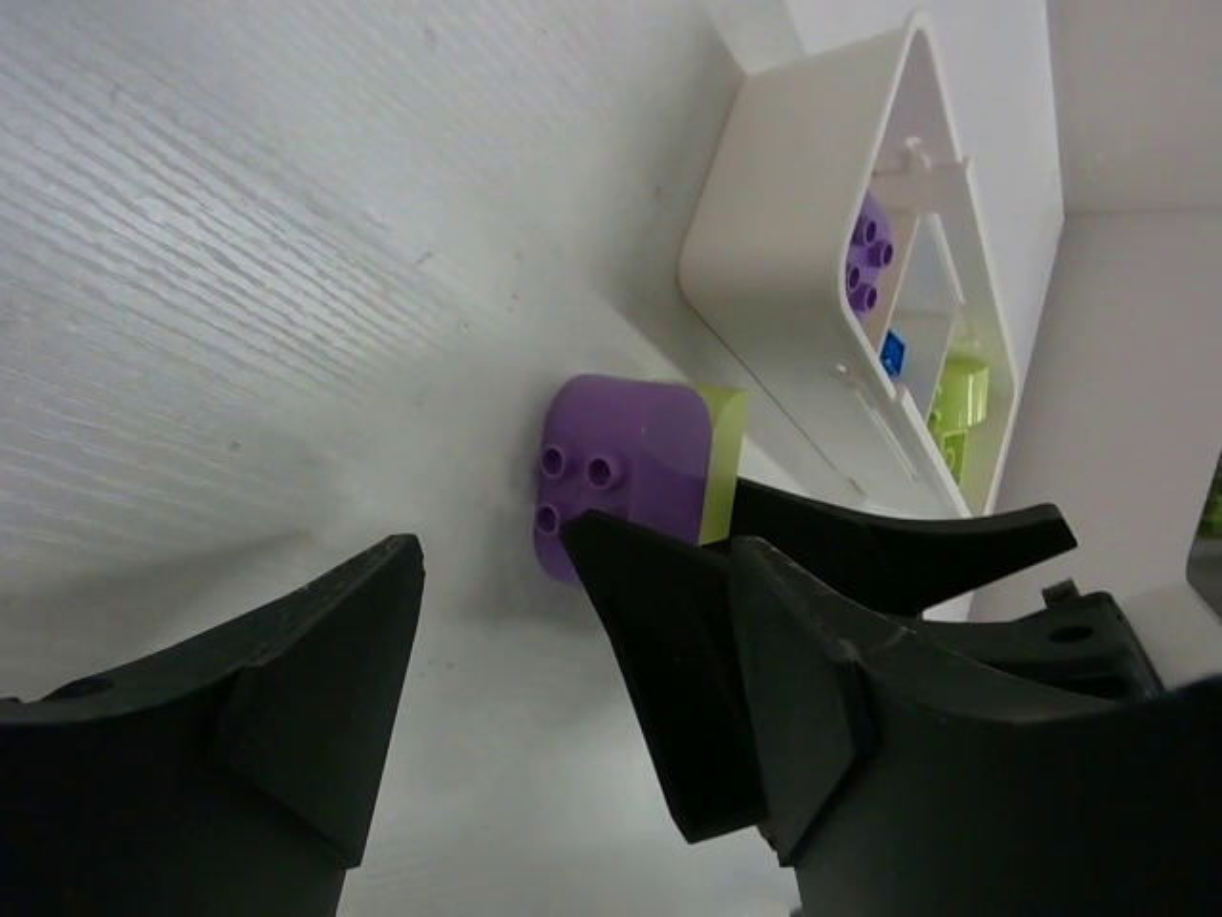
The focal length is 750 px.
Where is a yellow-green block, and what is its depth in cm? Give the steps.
Position in the image: (728, 402)
Endpoints: (721, 388), (725, 537)
Span in the image = √((725 - 721)² + (537 - 388)²) = 149 px
Physical span ≈ 4.8 cm
Distance from the camera = focal length × physical span / span in the image = 750 × 4.8 / 149 = 24.2 cm
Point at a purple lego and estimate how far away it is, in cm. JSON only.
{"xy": [625, 449], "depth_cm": 19.0}
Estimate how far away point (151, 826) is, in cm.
6.2
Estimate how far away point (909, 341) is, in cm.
36.8
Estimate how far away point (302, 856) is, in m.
0.091
